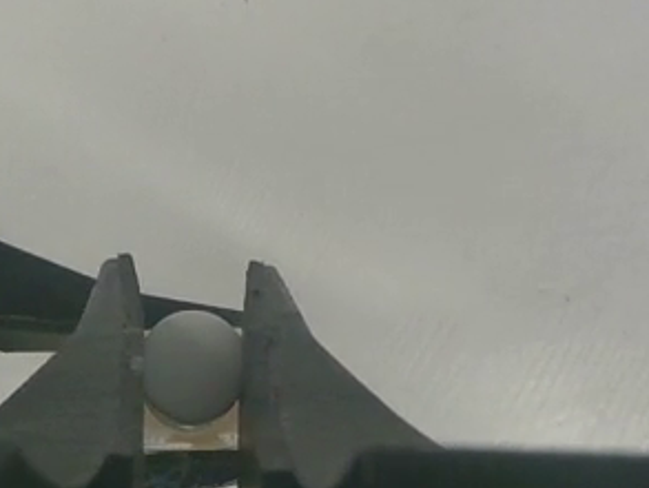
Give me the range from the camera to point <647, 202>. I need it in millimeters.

about 421 millimeters

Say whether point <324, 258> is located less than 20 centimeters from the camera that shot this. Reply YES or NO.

NO

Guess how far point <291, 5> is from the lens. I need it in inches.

about 18.1 inches

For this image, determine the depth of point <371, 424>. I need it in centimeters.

about 8.4 centimeters

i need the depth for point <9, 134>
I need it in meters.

about 0.480 meters

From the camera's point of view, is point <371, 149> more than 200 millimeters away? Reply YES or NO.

YES

